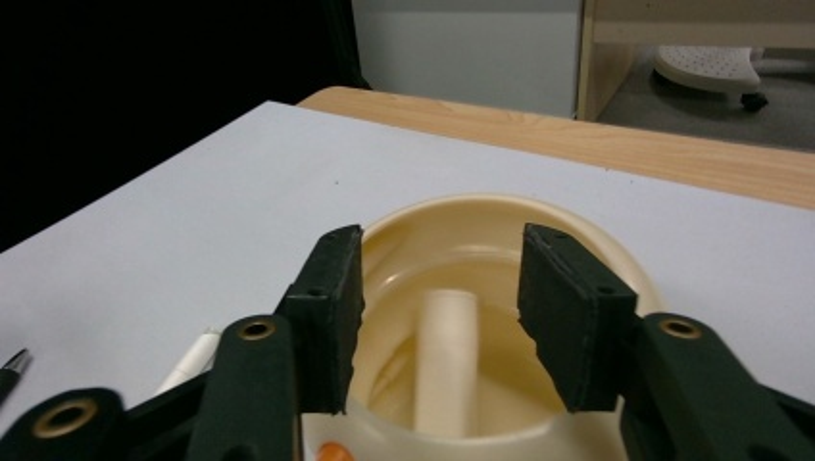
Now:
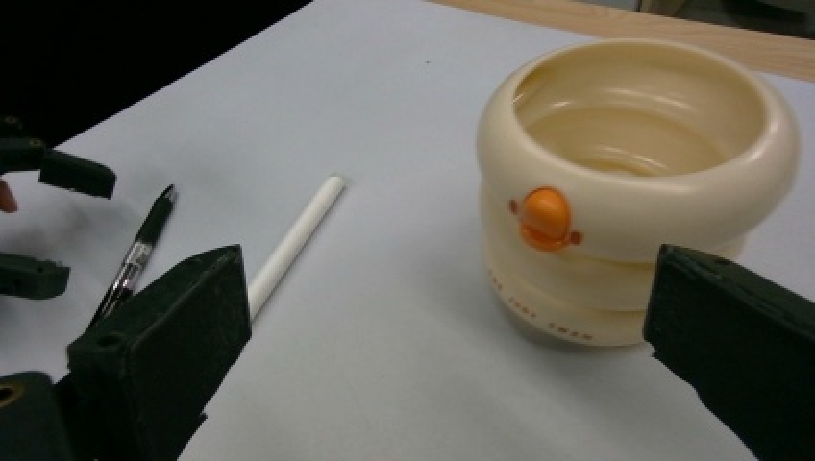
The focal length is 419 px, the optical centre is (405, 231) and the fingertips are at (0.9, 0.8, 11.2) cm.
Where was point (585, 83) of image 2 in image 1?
[441, 240]
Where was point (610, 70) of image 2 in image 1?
[464, 226]
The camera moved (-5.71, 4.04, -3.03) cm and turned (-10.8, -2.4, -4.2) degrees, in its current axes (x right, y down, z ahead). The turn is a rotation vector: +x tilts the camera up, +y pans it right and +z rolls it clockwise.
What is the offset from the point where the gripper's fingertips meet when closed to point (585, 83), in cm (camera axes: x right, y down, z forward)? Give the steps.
Match in image 1: (441, 240)
Lens distortion: small
Without the rotation = (441, 240) rotated by (10.8, 2.4, 4.2) degrees = (462, 164)
Disparity in x = 462 − 585 = -123 px
Pixels from centre = 462 − 405 = 57 px
Depth = (focal length × move right − pixels from centre × move ahead) / disparity = (419 × (-5.71) − 57 × (-3.03)) / (-123) = (-2392.49 − (-172.71)) / (-123) = -2219.78 / (-123) = 18.0 cm
Right of the camera = (x − centre x) × depth / focal length = (585 − 405) × 18.0 / 419 = 7.7 cm
Down from the camera = (y − centre y) × depth / focal length = (83 − 231) × 18.0 / 419 = -6.4 cm
From the fingertips = (right, down, depth) − fingertips = (7.7, -6.4, 18.0) − (0.9, 0.8, 11.2) = (6.8, -7.2, 6.8) cm
If I closed now, would that point be between the fingertips? no
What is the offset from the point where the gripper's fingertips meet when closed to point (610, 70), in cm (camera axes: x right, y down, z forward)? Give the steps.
Match in image 1: (464, 226)
Lens distortion: small
Without the rotation = (464, 226) rotated by (10.8, 2.4, 4.2) degrees = (487, 151)
Disparity in x = 487 − 610 = -123 px
Pixels from centre = 487 − 405 = 82 px
Depth = (focal length × move right − pixels from centre × move ahead) / disparity = (419 × (-5.71) − 82 × (-3.03)) / (-123) = (-2392.49 − (-248.46)) / (-123) = -2144.03 / (-123) = 17.4 cm
Right of the camera = (x − centre x) × depth / focal length = (610 − 405) × 17.4 / 419 = 8.5 cm
Down from the camera = (y − centre y) × depth / focal length = (70 − 231) × 17.4 / 419 = -6.7 cm
From the fingertips = (right, down, depth) − fingertips = (8.5, -6.7, 17.4) − (0.9, 0.8, 11.2) = (7.6, -7.5, 6.2) cm
If I closed now, would that point be between the fingertips? no
